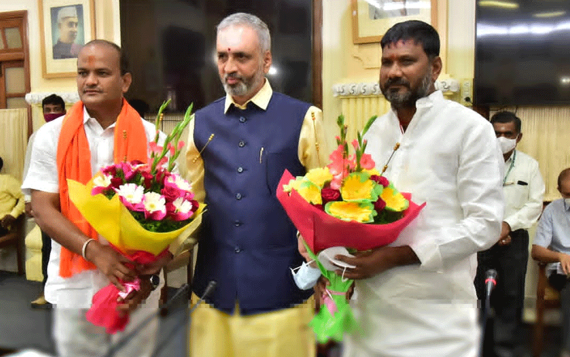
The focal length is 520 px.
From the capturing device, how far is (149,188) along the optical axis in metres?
1.44

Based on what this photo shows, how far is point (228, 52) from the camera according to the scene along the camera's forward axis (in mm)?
1650

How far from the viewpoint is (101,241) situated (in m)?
1.62

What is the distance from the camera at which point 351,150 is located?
149cm

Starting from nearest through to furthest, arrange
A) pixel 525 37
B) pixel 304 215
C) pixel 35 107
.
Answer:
1. pixel 304 215
2. pixel 525 37
3. pixel 35 107

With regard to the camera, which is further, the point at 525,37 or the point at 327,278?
the point at 525,37

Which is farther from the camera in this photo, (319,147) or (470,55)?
(470,55)

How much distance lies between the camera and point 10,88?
5.80m

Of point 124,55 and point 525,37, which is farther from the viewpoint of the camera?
point 525,37

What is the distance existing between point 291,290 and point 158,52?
3841 mm

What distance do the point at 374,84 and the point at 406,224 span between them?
9.30ft

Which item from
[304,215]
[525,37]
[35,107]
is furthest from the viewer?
[35,107]

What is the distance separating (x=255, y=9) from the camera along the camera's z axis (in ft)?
14.9

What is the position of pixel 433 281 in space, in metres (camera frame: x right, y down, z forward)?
(0.43, 0.30, 1.49)

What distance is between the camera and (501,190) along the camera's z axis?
1.45 m

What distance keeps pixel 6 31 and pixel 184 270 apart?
135 inches

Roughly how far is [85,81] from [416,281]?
122cm

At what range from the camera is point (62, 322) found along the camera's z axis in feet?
3.20

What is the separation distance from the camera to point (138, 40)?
16.6 ft

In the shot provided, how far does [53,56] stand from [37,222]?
424 cm

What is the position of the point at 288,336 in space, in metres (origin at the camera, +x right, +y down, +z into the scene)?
(0.01, 0.30, 1.00)

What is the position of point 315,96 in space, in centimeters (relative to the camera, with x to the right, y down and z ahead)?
(25, -68, 434)

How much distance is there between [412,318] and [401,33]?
939mm
